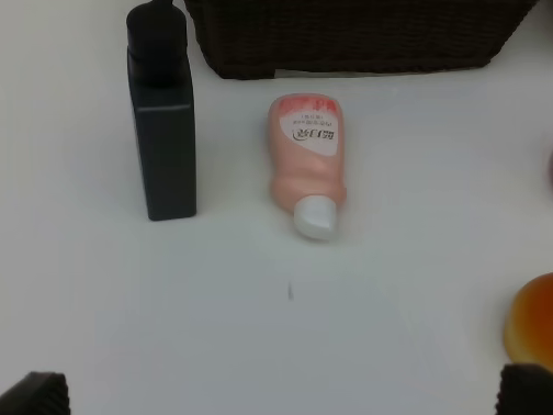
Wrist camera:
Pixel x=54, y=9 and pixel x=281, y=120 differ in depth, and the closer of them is pixel x=281, y=120.
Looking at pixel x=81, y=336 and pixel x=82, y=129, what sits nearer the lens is pixel x=81, y=336.
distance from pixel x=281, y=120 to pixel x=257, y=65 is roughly seven centimetres
